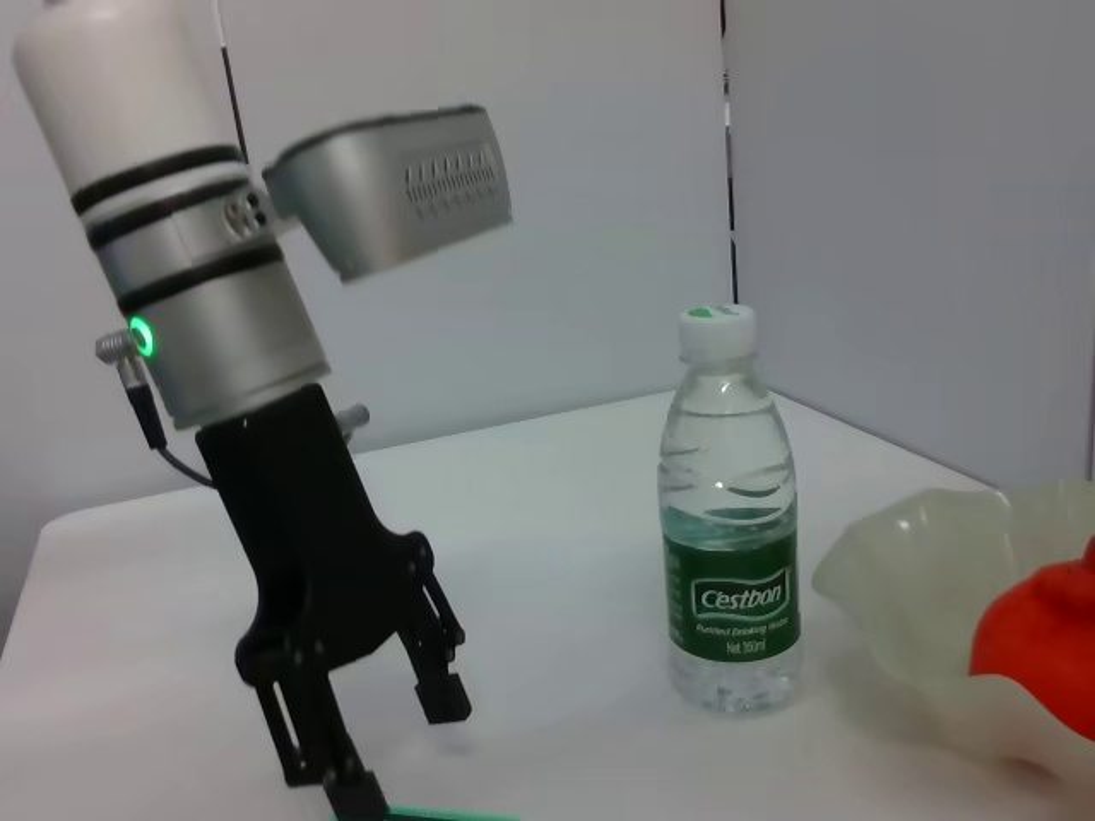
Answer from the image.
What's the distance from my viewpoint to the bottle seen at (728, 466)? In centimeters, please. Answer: The depth of the bottle seen at (728, 466) is 43.3 cm.
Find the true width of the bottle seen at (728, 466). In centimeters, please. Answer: The breadth of the bottle seen at (728, 466) is about 5.8 cm.
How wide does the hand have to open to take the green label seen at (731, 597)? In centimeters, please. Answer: For the green label seen at (731, 597), the width is 5.5 cm.
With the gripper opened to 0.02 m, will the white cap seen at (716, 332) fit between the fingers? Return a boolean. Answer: false
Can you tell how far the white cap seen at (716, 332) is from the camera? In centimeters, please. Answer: Relative to the camera, the white cap seen at (716, 332) sits at a depth of 42.1 cm.
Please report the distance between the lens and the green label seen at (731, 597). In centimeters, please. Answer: The range from the camera to the green label seen at (731, 597) is 44.2 cm.
